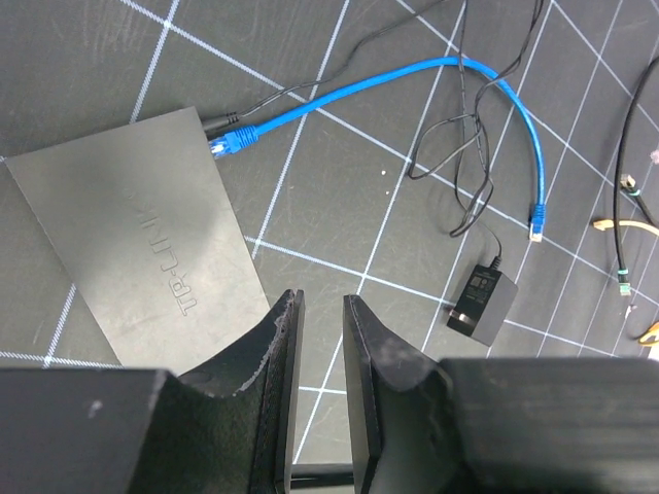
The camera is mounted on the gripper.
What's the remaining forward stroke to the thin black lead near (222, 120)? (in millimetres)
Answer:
Something like 143 mm.
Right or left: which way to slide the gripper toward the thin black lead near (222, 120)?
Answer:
Should be left.
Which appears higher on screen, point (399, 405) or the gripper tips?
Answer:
In the photo, the gripper tips appear higher than point (399, 405).
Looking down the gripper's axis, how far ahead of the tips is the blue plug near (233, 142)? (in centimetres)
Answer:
It's 13.8 cm.
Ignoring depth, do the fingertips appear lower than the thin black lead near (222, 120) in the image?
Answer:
Yes.
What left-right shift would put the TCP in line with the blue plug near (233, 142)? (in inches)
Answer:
2.3 in left or so.
